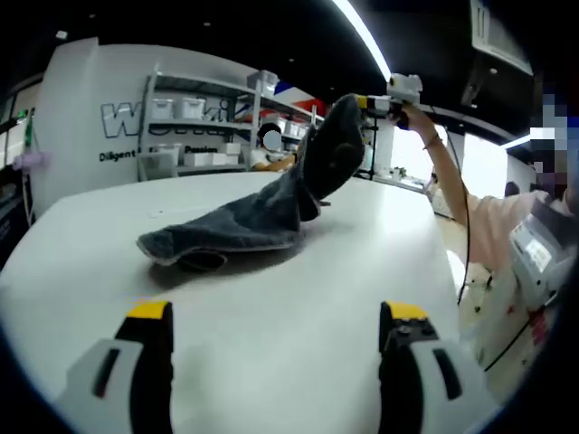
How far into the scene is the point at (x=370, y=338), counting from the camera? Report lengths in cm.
Roughly 13.5 cm.

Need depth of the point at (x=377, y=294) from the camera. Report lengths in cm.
Approximately 19.6 cm.

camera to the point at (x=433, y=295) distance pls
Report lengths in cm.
18.2 cm from the camera.

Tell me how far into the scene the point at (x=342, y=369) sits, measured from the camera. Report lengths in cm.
It's roughly 10.7 cm from the lens.

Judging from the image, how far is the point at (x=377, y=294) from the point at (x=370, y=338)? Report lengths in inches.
I'd say 2.9 in.

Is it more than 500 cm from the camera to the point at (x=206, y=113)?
No

